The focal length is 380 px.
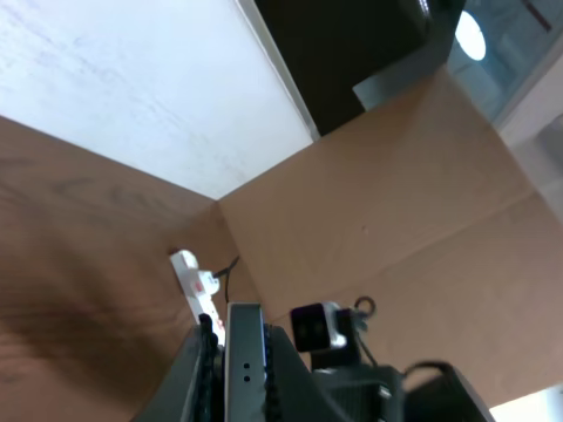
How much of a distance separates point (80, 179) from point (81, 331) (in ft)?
0.88

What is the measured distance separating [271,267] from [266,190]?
233 millimetres

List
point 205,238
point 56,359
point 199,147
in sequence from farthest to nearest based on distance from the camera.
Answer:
1. point 205,238
2. point 199,147
3. point 56,359

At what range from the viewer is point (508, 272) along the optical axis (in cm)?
95.5

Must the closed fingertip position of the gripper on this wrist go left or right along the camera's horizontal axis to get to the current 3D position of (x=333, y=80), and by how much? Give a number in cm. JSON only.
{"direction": "right", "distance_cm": 13.9}

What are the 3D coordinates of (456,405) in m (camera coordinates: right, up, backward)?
(0.138, -0.154, -0.312)

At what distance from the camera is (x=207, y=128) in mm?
793

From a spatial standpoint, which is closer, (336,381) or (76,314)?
(336,381)

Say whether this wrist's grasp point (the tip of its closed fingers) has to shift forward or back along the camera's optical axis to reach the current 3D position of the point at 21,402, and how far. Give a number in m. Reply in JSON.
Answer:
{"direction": "forward", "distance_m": 0.246}

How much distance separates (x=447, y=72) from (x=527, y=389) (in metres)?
0.80

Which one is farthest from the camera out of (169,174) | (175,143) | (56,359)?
(169,174)

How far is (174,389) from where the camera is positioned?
6.3 cm

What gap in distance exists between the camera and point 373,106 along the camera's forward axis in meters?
1.10

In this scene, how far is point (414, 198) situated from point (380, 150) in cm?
16.0

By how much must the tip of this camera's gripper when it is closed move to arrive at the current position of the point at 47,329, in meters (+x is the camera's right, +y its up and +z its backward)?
(-0.256, -0.101, -0.313)

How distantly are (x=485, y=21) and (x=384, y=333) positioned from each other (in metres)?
2.92

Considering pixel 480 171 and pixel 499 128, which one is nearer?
pixel 480 171

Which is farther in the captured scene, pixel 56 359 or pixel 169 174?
pixel 169 174

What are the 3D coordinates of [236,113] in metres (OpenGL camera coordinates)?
(-0.096, 0.205, -0.793)

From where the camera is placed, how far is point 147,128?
69.2 cm

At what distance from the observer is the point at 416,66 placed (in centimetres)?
108.0

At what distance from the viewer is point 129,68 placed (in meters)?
0.54

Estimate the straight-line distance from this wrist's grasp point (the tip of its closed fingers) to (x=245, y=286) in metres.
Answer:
0.98

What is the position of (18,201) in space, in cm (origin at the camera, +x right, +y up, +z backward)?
(-33.9, 1.3, -46.0)

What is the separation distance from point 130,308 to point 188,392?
56.0cm

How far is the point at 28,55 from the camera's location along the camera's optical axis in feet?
1.46

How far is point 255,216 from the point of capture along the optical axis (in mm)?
1159
